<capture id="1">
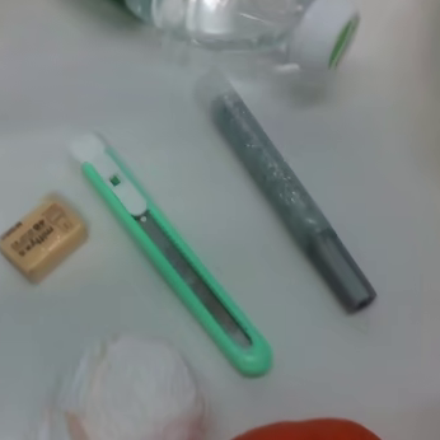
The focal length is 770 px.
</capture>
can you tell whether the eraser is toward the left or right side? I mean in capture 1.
Left
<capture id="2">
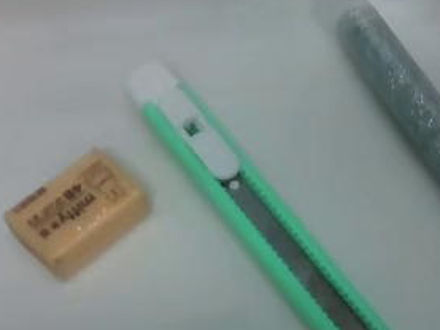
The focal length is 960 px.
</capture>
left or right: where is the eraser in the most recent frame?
Left
